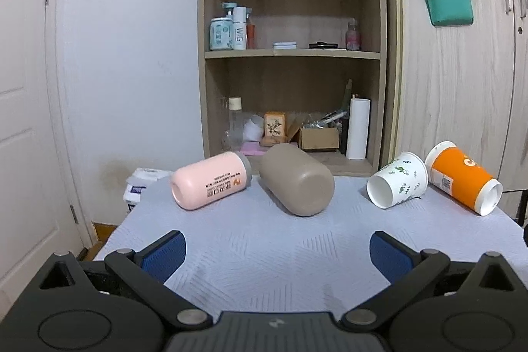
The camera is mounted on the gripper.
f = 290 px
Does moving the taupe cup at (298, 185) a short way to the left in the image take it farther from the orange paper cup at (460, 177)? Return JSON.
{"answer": "yes"}
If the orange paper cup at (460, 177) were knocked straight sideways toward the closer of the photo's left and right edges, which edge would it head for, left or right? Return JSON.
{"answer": "right"}
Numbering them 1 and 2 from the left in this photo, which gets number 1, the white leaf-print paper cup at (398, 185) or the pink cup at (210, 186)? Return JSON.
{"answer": "the pink cup"}
